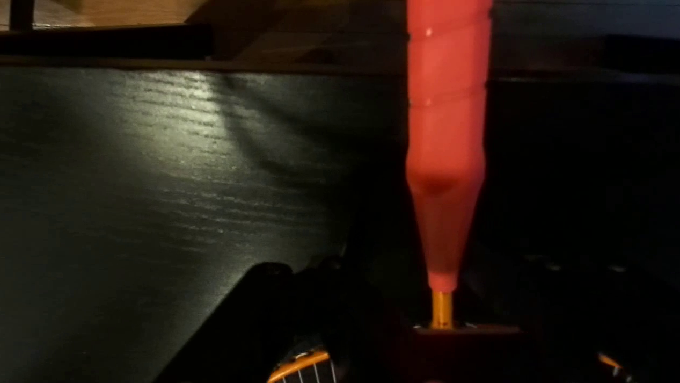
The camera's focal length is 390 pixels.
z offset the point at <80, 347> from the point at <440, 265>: 71 mm
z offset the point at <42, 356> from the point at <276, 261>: 38 mm
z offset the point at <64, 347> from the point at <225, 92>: 64 mm
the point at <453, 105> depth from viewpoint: 120 mm
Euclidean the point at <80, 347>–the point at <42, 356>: 26 mm
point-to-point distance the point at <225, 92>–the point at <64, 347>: 174 mm
